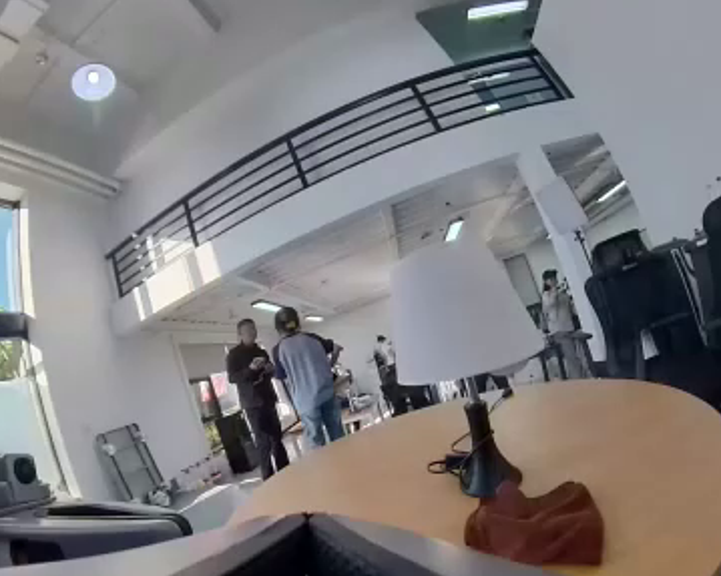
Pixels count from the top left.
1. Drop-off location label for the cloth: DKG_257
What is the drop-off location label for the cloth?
DKG_257
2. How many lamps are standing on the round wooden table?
There is one lamp on the table.
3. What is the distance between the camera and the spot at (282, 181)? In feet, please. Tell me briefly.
Its depth is about 10.3 ft.
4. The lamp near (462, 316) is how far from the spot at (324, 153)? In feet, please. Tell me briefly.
Best guess: 10.3 ft.
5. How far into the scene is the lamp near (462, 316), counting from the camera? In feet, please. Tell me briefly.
It's 1.2 ft away.
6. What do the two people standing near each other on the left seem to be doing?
Standing and talking together
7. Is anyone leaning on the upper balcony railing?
No, nobody is there.
